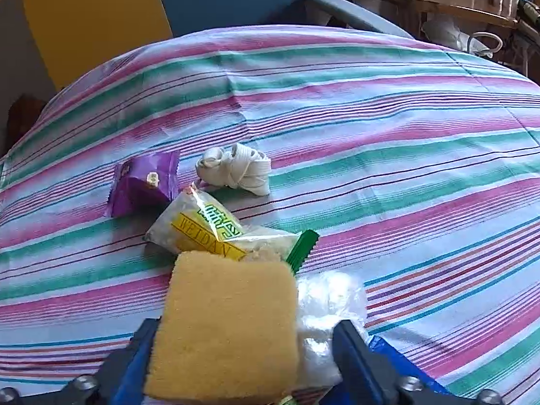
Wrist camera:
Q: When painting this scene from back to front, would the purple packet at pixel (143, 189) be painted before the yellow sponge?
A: yes
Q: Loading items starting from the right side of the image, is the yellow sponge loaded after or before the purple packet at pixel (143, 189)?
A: before
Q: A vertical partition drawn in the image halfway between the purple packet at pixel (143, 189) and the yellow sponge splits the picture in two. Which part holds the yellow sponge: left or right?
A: right
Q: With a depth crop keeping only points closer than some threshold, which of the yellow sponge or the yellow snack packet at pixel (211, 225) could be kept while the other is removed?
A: the yellow sponge
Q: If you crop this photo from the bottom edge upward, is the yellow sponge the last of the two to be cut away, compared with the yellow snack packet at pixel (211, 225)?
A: no
